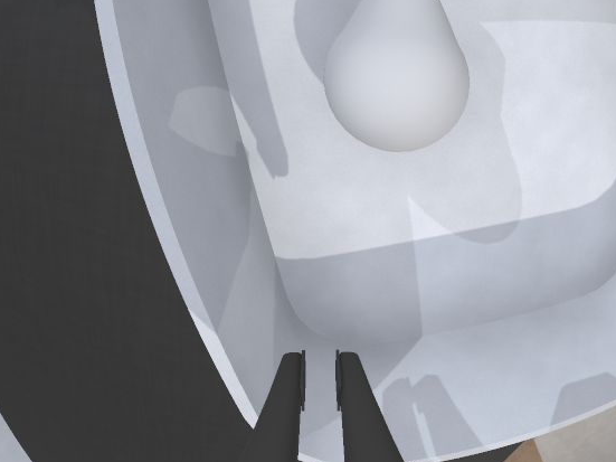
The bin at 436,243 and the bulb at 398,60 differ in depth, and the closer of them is the bulb.
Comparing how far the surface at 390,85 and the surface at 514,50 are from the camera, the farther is the surface at 514,50.
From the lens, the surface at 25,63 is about 0.145 metres away.
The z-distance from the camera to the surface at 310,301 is 0.179 metres.
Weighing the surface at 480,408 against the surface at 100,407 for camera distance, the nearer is the surface at 480,408.
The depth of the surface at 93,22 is 0.136 metres.
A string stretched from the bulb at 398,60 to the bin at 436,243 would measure 0.098 metres.
